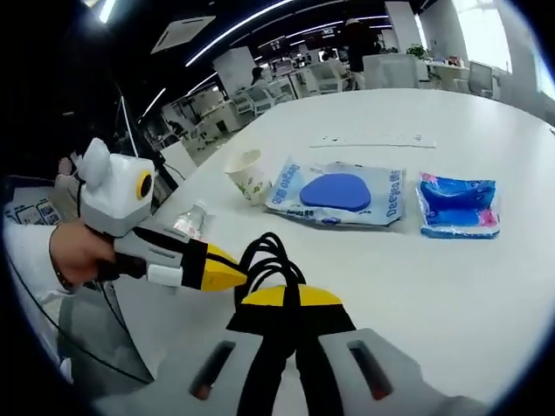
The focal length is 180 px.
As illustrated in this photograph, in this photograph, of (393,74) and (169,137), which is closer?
(393,74)

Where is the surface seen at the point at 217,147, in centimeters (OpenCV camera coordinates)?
(-130.3, -128.9, 365.6)

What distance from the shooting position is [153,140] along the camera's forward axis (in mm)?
4231

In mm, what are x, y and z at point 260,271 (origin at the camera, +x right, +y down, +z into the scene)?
(-18, 65, 183)

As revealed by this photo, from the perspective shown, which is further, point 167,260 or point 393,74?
point 393,74

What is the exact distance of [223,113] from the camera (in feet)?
12.410

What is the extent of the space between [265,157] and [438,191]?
0.401 meters

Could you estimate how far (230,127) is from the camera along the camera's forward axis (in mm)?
3976

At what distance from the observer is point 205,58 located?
12.629 ft

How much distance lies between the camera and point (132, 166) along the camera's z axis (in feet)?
0.394

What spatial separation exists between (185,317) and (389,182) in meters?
0.353

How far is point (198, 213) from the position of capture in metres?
0.333

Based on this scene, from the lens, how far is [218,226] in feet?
1.098

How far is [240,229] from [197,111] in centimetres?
570.0

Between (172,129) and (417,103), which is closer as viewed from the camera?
(417,103)

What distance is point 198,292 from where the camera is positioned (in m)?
0.238

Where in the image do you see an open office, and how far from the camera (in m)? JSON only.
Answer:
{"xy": [295, 72], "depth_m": 2.772}

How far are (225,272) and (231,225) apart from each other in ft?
0.563
